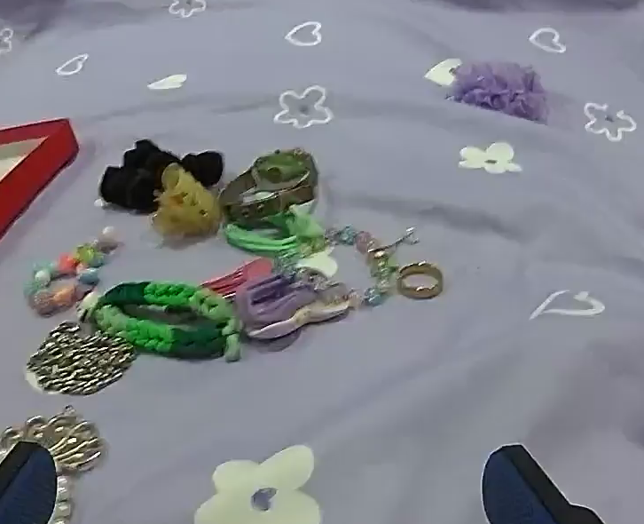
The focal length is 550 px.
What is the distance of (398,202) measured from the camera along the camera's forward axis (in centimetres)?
30.8

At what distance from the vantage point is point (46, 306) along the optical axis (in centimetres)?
26.7

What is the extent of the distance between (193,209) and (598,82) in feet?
1.281

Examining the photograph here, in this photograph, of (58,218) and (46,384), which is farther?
(58,218)

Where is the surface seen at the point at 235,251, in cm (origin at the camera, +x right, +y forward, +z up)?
(-4.7, 29.5, 0.6)

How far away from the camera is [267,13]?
0.523m

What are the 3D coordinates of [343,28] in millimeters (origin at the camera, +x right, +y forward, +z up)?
(25, 496, 226)

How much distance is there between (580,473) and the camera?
17.0cm

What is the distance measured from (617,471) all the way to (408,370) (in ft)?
0.309

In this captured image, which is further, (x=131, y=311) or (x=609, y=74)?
(x=609, y=74)

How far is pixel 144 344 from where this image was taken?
240mm

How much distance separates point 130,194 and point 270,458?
206mm

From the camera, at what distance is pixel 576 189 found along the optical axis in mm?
303

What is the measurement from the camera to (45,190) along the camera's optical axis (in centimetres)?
36.8

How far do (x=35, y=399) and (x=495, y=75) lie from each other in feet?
1.198

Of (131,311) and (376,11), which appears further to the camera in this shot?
(376,11)

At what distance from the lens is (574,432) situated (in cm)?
17.9
